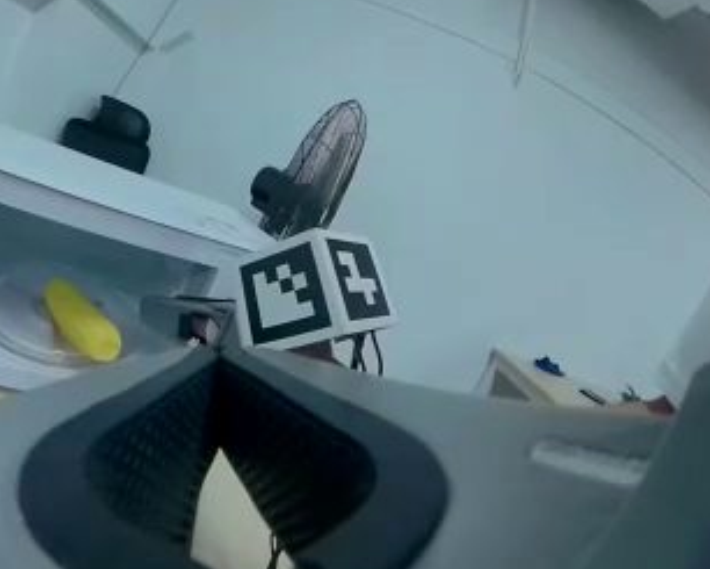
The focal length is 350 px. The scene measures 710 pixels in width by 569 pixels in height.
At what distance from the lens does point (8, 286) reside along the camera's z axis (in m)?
0.334

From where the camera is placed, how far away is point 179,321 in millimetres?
243

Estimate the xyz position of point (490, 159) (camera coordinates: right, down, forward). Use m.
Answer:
(0.698, -0.574, 1.749)

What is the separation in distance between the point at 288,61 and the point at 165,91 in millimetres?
647

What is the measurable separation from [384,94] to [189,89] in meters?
0.965

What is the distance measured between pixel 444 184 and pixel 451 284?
1.583 ft

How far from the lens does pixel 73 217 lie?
23.7 centimetres

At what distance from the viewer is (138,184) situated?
0.400m

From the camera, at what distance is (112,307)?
0.467m

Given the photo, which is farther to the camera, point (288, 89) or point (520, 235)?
point (520, 235)

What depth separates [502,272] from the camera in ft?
6.258

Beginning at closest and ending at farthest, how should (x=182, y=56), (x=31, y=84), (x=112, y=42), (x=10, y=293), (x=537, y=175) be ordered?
(x=10, y=293) < (x=31, y=84) < (x=112, y=42) < (x=182, y=56) < (x=537, y=175)

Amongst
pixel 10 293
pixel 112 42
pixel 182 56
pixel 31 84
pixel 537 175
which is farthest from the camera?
pixel 537 175

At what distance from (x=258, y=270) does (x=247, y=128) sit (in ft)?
4.997

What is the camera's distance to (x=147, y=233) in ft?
0.958

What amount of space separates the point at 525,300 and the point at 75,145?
7.524 feet

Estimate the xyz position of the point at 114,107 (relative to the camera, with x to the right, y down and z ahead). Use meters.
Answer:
(-0.987, -0.730, 1.111)

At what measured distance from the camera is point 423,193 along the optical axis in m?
1.719

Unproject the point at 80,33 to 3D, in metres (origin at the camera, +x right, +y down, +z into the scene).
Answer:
(-0.973, -0.921, 0.797)

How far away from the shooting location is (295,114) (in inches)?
59.74

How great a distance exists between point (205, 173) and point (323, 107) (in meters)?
0.657

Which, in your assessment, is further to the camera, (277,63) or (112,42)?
(277,63)

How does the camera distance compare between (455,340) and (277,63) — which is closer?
(277,63)
